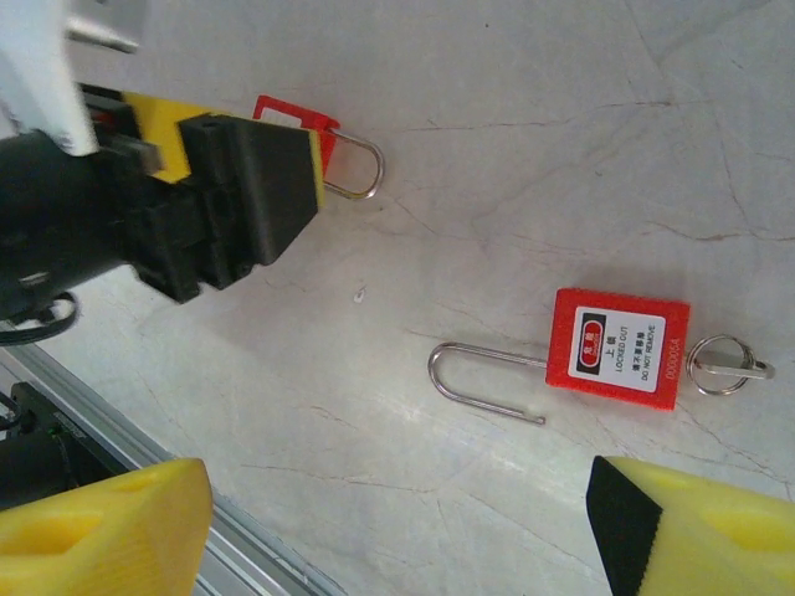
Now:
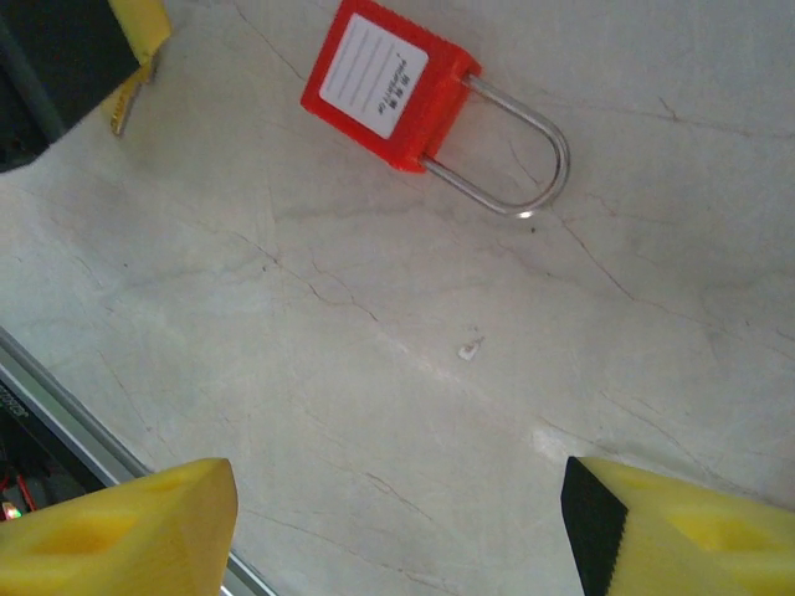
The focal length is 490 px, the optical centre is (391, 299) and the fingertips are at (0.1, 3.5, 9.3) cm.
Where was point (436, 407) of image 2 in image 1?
[347, 342]
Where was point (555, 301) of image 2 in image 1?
[400, 249]
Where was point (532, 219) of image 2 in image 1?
[377, 201]
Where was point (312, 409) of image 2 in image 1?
[274, 368]
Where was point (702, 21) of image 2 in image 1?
[438, 76]
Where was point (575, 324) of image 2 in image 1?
[413, 261]
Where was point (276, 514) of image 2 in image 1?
[258, 461]
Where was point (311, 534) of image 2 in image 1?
[283, 469]
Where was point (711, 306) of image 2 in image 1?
[478, 228]
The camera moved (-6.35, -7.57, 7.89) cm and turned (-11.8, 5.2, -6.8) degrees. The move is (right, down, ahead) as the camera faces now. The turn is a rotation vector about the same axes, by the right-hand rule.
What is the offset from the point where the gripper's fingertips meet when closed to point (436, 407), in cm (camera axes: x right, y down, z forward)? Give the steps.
Match in image 1: (347, 342)
Lens distortion: small
Corrected for the turn = (347, 342) rotated by (11.8, -5.2, 6.8) degrees = (303, 232)
Disparity in y = 232 - 407 = -175 px
Pixels from centre = 232 - 299 = -67 px
Depth = (focal length × move down - pixels from centre × move ahead) / disparity = (490 × (-7.57) - (-67) × 7.89) / (-175) = (-3709.3 - (-528.63)) / (-175) = -3180.67 / (-175) = 18.2 cm
Right of the camera = (x - centre x) × depth / focal length = (436 - 391) × 18.2 / 490 = 1.7 cm
Down from the camera = (y - centre y) × depth / focal length = (407 - 299) × 18.2 / 490 = 4.0 cm
From the fingertips = (right, down, depth) - fingertips = (1.7, 4.0, 18.2) - (0.1, 3.5, 9.3) = (1.6, 0.5, 8.9) cm
Between the fingers? no
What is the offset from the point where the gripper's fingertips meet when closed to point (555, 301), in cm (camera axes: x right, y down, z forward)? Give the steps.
Match in image 1: (400, 249)
Lens distortion: small
Corrected for the turn = (400, 249) rotated by (11.8, -5.2, 6.8) degrees = (367, 142)
Disparity in x = 367 - 555 = -188 px
Pixels from centre = 367 - 391 = -24 px
Depth = (focal length × move right - pixels from centre × move ahead) / disparity = (490 × (-6.35) - (-24) × 7.89) / (-188) = (-3111.5 - (-189.36)) / (-188) = -2922.14 / (-188) = 15.5 cm
Right of the camera = (x - centre x) × depth / focal length = (555 - 391) × 15.5 / 490 = 5.2 cm
Down from the camera = (y - centre y) × depth / focal length = (301 - 299) × 15.5 / 490 = 0.1 cm
From the fingertips = (right, down, depth) - fingertips = (5.2, 0.1, 15.5) - (0.1, 3.5, 9.3) = (5.1, -3.4, 6.2) cm
Between the fingers? no
